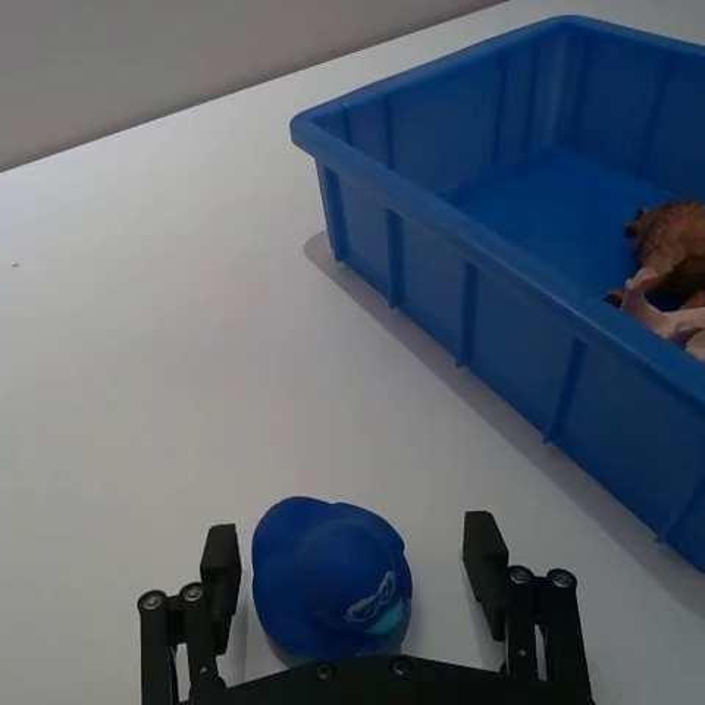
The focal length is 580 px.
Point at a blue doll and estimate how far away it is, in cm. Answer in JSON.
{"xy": [332, 577], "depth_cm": 14.2}
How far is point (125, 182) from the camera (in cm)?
38.7
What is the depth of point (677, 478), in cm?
15.7
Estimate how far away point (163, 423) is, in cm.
23.5
